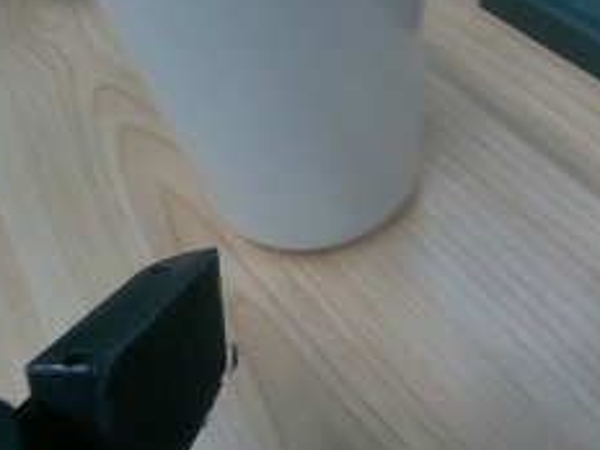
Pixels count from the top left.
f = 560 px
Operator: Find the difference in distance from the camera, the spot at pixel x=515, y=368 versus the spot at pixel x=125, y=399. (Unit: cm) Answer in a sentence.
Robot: Along the optical axis, the spot at pixel x=515, y=368 is offset behind the spot at pixel x=125, y=399 by 6 centimeters.
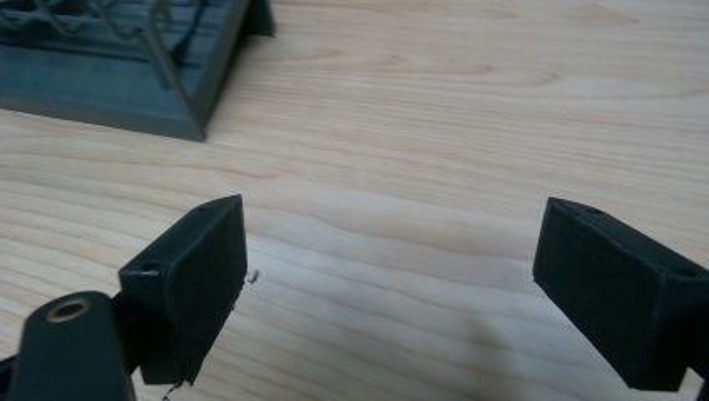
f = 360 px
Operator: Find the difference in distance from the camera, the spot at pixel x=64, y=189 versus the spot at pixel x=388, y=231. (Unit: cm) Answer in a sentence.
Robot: Along the optical axis, the spot at pixel x=64, y=189 is offset behind the spot at pixel x=388, y=231 by 2 centimeters.
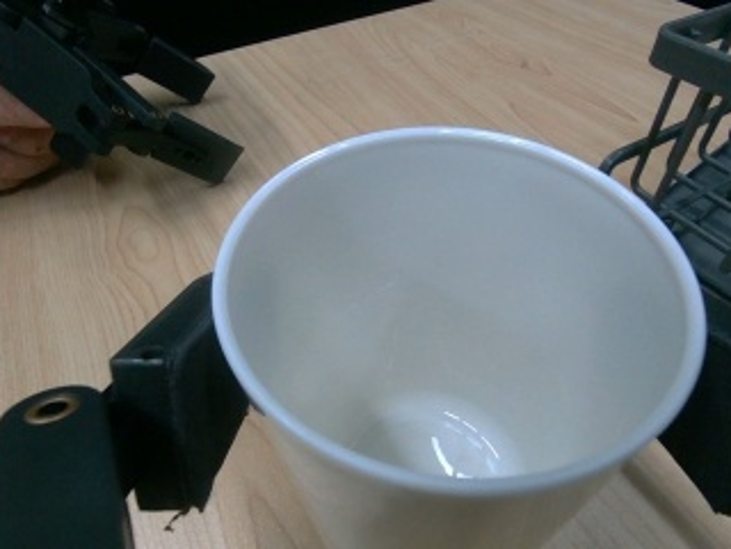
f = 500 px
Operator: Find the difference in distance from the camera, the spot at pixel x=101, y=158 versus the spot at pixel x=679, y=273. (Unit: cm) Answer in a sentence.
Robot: Along the optical axis, the spot at pixel x=101, y=158 is offset behind the spot at pixel x=679, y=273 by 22 centimeters.
